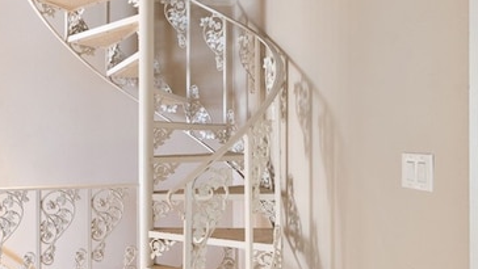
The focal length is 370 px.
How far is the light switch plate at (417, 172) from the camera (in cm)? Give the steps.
Edges: (417, 153), (417, 190)
Physical size ≈ 12.4 cm
Apparent size = 190 - 153 = 37 px
Distance from the camera = focal length · physical size / apparent size = 370 · 12.4 / 37 = 124.0 cm
